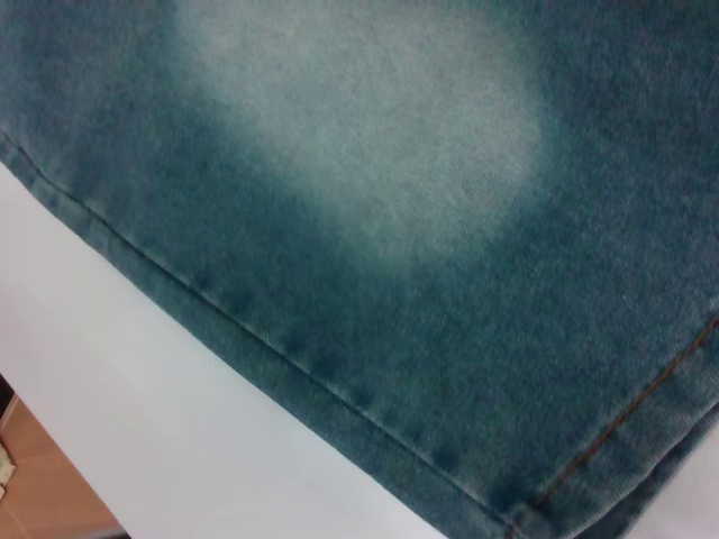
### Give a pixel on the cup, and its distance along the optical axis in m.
not in this picture

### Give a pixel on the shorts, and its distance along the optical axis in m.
column 640, row 416, 0.187 meters

